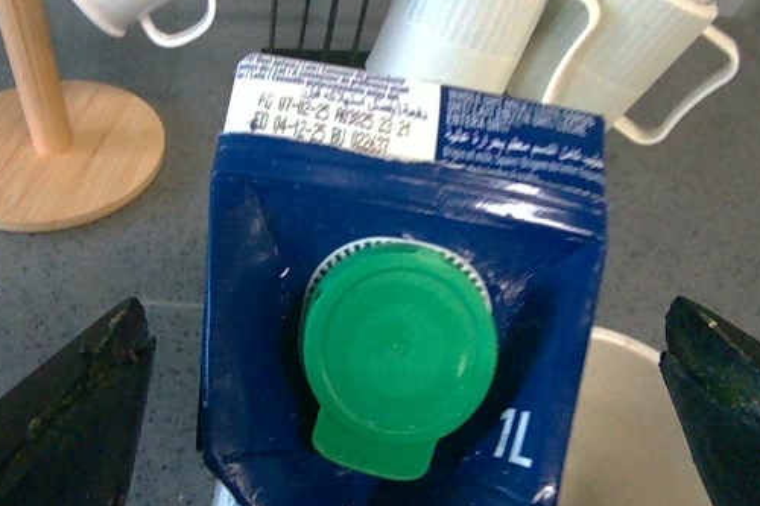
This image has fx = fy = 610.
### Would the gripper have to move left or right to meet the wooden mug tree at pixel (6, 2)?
left

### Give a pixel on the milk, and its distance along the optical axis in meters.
(403, 338), 0.09 m

